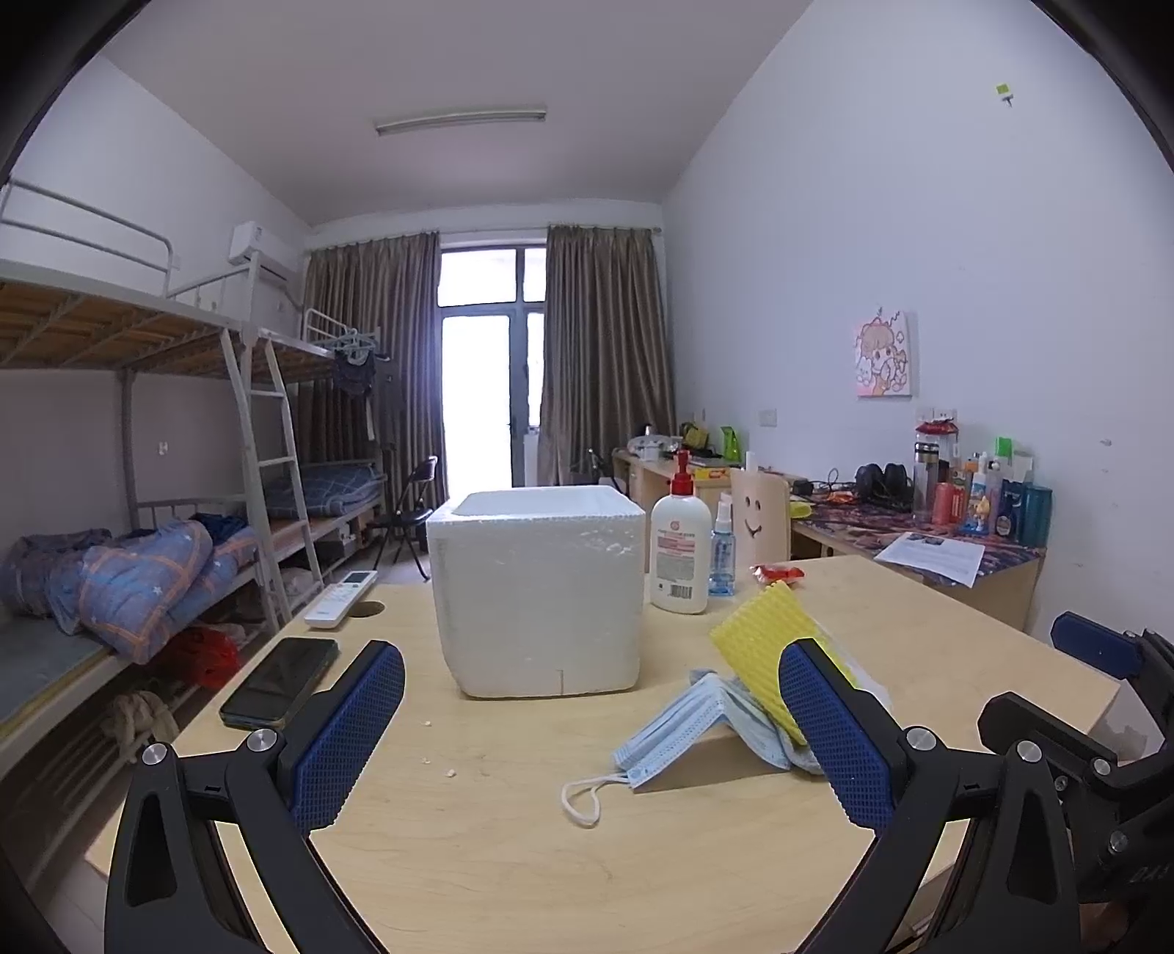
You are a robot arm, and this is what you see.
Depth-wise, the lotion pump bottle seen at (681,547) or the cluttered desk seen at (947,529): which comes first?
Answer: The lotion pump bottle.
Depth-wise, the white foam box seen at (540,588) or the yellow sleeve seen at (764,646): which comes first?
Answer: The yellow sleeve.
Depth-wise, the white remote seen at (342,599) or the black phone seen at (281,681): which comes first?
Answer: The black phone.
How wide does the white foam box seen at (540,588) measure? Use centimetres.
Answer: 16.9 cm.
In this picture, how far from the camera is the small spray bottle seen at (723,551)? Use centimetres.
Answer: 58.7 cm.
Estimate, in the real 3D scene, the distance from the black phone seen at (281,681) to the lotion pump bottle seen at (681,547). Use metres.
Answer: 0.457 m.
